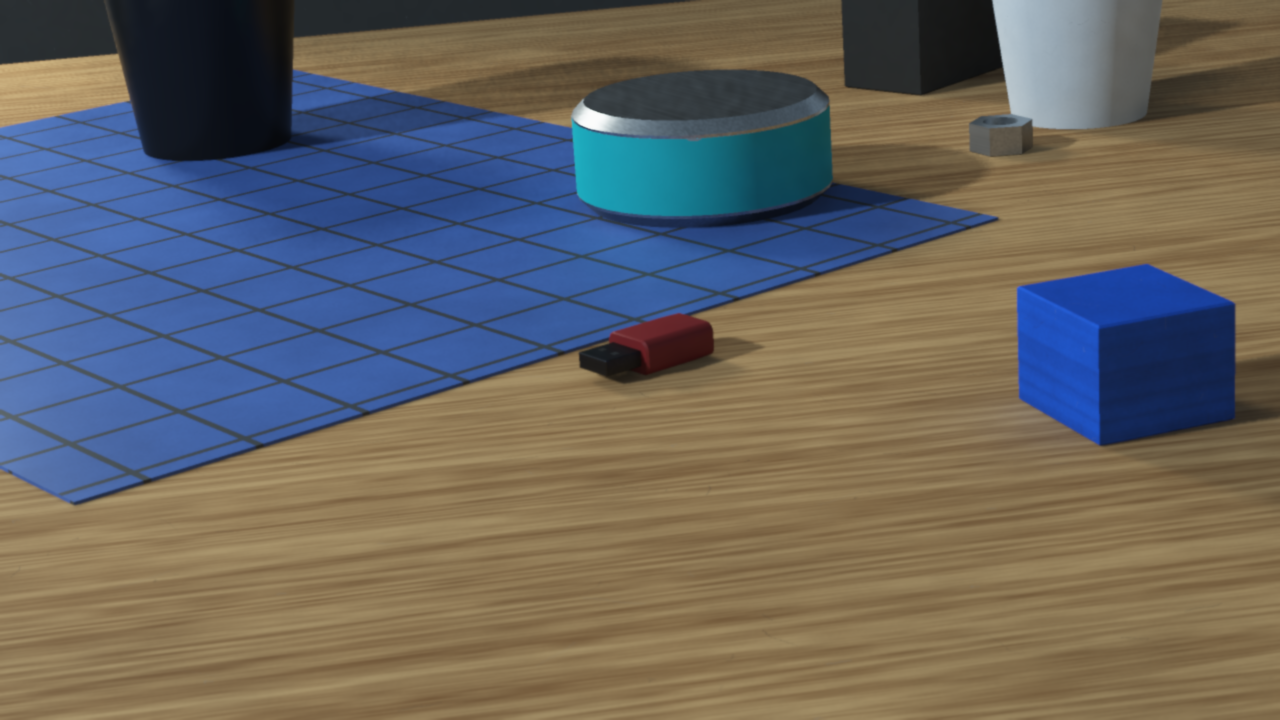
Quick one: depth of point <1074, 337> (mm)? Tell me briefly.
The depth of point <1074, 337> is 622 millimeters.

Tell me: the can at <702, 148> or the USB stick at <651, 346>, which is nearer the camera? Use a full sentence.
Comparing the can at <702, 148> and the USB stick at <651, 346>, the smaller distance from the camera belongs to the USB stick.

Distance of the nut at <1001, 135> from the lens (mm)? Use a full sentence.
In this image, the depth of the nut at <1001, 135> is roughly 897 millimeters.

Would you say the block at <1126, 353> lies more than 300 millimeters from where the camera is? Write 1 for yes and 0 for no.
1

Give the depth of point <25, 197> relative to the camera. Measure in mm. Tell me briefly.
Point <25, 197> has a depth from the camera of 930 millimeters.

